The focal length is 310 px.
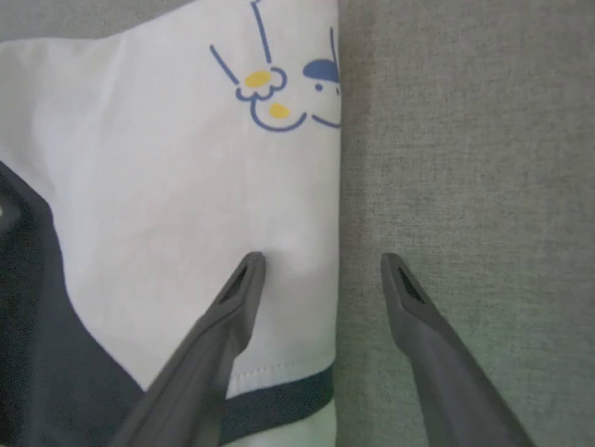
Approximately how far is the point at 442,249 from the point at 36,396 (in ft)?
0.743

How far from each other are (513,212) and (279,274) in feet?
0.283

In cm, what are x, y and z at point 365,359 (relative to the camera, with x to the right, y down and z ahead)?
(2.5, 5.1, 11.4)

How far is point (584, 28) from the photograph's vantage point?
9.9 cm

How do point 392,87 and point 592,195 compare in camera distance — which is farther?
point 392,87

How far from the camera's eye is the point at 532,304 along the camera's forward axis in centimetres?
9.4

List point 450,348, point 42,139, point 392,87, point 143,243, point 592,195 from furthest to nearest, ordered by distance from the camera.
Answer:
point 42,139
point 143,243
point 392,87
point 592,195
point 450,348

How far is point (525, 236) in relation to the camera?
9.8cm

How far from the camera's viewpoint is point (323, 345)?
11.5cm

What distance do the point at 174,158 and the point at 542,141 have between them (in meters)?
0.150

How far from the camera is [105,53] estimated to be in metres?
0.171

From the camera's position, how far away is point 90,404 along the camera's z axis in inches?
6.49

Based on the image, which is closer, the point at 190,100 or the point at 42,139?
the point at 190,100

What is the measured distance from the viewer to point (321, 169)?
11.6 cm

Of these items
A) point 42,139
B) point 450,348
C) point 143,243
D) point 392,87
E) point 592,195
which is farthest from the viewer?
point 42,139

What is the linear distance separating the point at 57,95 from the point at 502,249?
241mm

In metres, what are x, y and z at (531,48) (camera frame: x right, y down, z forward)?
(0.087, -0.066, 0.105)

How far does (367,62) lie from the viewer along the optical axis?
0.420 ft

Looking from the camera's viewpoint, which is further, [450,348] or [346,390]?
[346,390]

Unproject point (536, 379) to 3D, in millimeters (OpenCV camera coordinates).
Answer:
(77, 51, 91)

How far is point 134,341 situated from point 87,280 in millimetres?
40

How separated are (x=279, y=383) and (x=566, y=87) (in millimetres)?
149

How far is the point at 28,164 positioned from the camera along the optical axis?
0.630 feet
